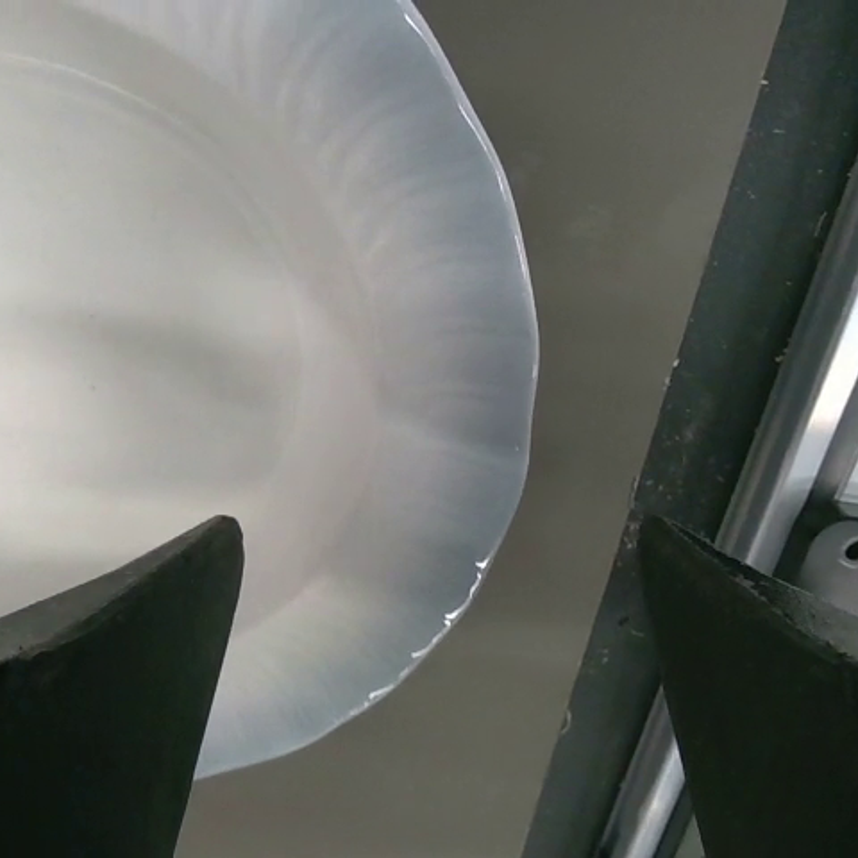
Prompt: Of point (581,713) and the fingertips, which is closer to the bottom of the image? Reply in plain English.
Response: Point (581,713) is nearer the bottom of the image than the fingertips.

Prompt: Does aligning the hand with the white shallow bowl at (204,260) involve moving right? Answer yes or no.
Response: No.

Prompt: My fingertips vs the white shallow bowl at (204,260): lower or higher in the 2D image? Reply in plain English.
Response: The fingertips are lower in the 2D image.

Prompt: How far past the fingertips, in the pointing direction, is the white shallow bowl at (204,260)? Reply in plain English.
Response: The gripper's remaining advance to be level with the white shallow bowl at (204,260) is 4.7 centimeters.

